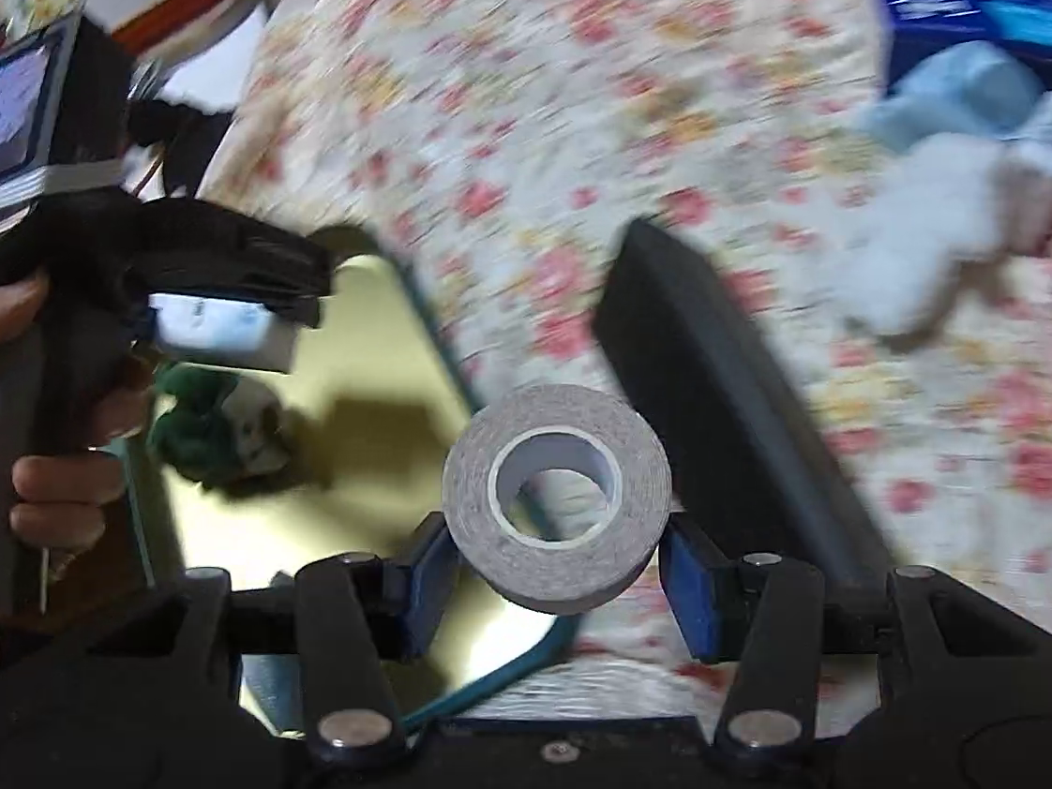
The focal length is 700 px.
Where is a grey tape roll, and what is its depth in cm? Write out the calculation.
Position in the image: (543, 427)
Edges: (466, 428), (648, 562)
Size in the image = √((648 − 466)² + (562 − 428)²) = 226 px
Actual size ≈ 4.2 cm
Distance = focal length × actual size ÷ size in the image = 700 × 4.2 ÷ 226 = 13.0 cm
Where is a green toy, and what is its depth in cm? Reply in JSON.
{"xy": [219, 432], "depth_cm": 32.8}
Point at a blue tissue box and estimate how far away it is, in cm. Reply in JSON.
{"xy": [928, 8], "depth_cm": 30.5}
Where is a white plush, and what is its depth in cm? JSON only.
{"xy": [939, 212], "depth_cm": 25.3}
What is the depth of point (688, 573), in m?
0.108
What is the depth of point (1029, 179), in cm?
24.4
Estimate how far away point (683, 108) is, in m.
0.359
